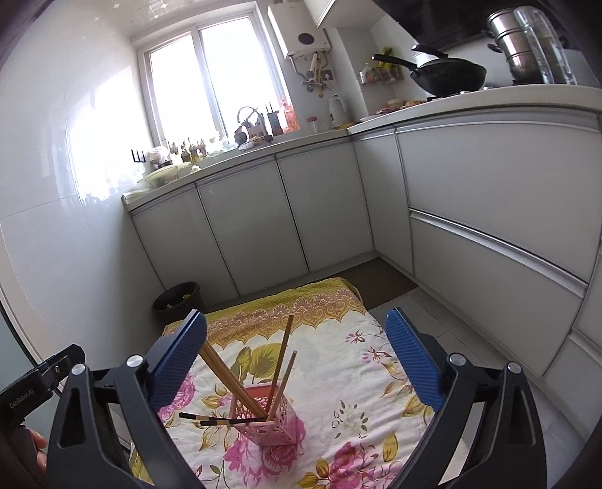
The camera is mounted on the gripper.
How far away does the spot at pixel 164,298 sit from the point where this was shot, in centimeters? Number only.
101.7
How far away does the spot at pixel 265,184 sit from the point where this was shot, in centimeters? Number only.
106.4
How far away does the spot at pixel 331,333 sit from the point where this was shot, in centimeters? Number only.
50.3
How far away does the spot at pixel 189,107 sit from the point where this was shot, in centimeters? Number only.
141.0
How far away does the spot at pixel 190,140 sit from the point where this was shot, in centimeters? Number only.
144.1
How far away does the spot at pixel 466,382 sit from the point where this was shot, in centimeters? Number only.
5.2
